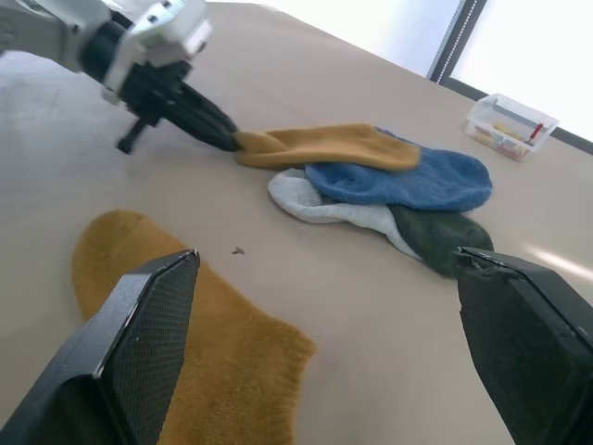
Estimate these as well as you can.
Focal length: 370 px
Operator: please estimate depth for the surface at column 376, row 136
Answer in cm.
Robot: I'd say 37.0 cm.
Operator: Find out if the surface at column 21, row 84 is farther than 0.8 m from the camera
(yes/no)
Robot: no
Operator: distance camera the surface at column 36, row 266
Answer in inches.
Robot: Close to 8.2 in.
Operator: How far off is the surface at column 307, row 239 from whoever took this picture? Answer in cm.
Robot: Maybe 27.5 cm.
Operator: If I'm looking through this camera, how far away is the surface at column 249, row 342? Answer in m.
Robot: It's about 0.189 m away.
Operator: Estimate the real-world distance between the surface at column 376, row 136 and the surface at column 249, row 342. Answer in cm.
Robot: 25.8 cm
